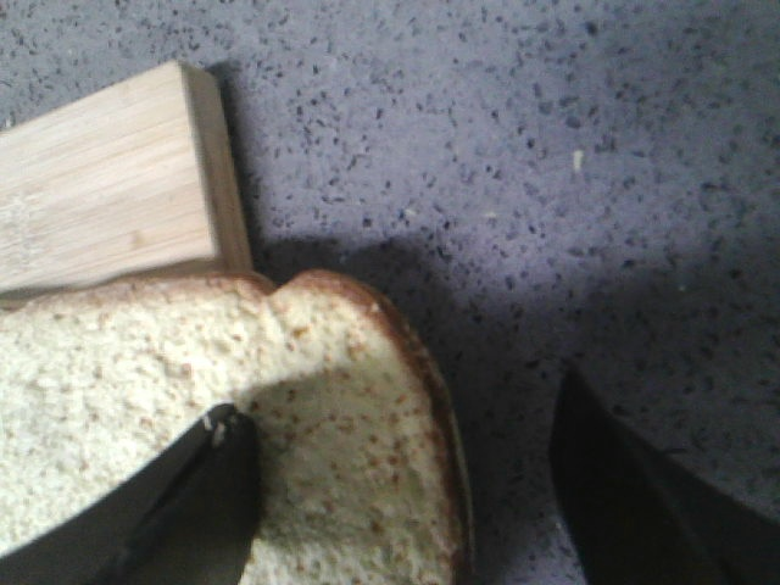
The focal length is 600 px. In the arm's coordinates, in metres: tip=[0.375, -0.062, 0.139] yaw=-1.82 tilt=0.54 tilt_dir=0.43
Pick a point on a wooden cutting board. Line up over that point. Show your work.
Wooden cutting board: pixel (117, 182)
Spot straight below the gripper: (401, 443)
Error right in the picture ~ -0.084 m
Error up in the picture ~ 0.061 m
Picture right, in the arm's axes = (cos(yaw), sin(yaw)) = (cos(-1.82), sin(-1.82)) = (-0.247, -0.969)
Picture up, in the arm's axes = (-sin(yaw), cos(yaw)) = (0.969, -0.247)
Move = error right * picture right + error up * picture up = -0.084 * (-0.247, -0.969) + 0.061 * (0.969, -0.247) = (0.080, 0.066) m
New position = tip + move = (0.375, -0.062) + (0.080, 0.066) = (0.455, 0.004) m
Distance to move = sqrt(0.080**2 + 0.066**2) = 0.104 m
Lined up before the move (within 0.02 m)? 0.104 >= 0.02, so no
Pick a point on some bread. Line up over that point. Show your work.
Bread: pixel (112, 368)
Spot straight below the gripper: (401, 443)
Error right in the picture ~ -0.069 m
Error up in the picture ~ 0.013 m
Picture right, in the arm's axes = (cos(yaw), sin(yaw)) = (cos(-1.82), sin(-1.82)) = (-0.247, -0.969)
Picture up, in the arm's axes = (-sin(yaw), cos(yaw)) = (0.969, -0.247)
Move = error right * picture right + error up * picture up = -0.069 * (-0.247, -0.969) + 0.013 * (0.969, -0.247) = (0.030, 0.064) m
New position = tip + move = (0.375, -0.062) + (0.030, 0.064) = (0.405, 0.002) m
Distance to move = sqrt(0.030**2 + 0.064**2) = 0.071 m
Lined up before the move (within 0.02 m)? 0.071 >= 0.02, so no
